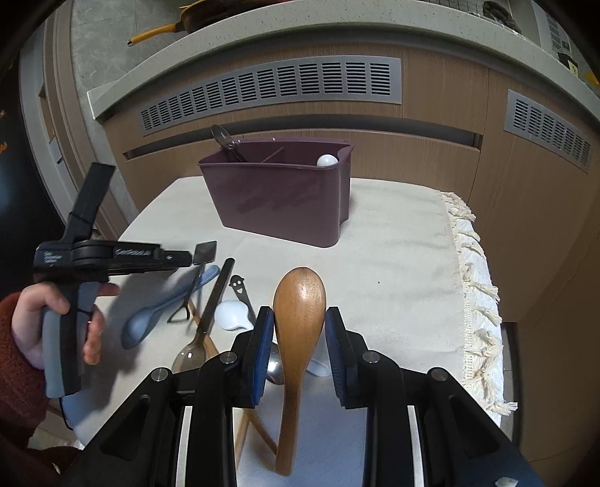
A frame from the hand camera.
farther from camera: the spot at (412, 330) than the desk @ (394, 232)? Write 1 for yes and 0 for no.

0

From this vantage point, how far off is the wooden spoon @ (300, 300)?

11.9 centimetres

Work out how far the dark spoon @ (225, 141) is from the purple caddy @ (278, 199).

13.6 centimetres

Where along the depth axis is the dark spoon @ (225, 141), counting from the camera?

29.1 centimetres

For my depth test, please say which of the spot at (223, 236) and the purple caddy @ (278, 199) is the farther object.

the spot at (223, 236)

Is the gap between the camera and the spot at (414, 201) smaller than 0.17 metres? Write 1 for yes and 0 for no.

0

